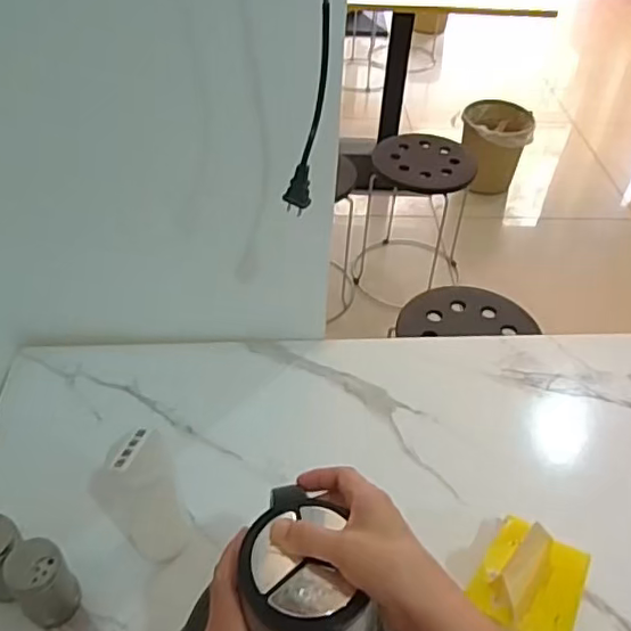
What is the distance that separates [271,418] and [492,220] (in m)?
1.87

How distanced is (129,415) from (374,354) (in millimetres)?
336

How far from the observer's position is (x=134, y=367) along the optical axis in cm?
86.8

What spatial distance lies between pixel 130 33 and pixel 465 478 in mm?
606

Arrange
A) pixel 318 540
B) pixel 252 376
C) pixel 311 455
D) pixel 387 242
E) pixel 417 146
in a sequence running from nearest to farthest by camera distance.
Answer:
pixel 318 540 → pixel 311 455 → pixel 252 376 → pixel 417 146 → pixel 387 242

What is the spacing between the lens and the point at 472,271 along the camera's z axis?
256.3 centimetres

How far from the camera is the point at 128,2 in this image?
0.58m

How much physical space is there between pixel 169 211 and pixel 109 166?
85 millimetres

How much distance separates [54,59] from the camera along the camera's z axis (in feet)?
1.93

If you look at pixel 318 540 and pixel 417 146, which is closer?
pixel 318 540

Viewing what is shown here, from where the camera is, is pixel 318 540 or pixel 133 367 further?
pixel 133 367

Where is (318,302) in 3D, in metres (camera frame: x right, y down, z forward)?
(0.004, -0.017, 0.839)

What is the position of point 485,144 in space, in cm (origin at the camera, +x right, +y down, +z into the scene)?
(62.0, -62.4, 231.7)

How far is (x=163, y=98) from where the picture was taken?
2.122 ft

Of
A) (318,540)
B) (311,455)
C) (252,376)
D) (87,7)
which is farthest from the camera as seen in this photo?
(252,376)

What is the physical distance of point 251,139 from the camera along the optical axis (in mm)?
699

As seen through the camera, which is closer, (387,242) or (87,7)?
(87,7)

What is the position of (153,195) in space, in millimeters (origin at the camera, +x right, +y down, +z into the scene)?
(-182, -135, 715)

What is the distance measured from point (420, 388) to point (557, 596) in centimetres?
30.6

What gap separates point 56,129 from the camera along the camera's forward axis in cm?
62.3

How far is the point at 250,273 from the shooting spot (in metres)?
0.80

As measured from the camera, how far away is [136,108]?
0.64 metres

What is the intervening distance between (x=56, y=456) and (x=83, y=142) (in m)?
0.36
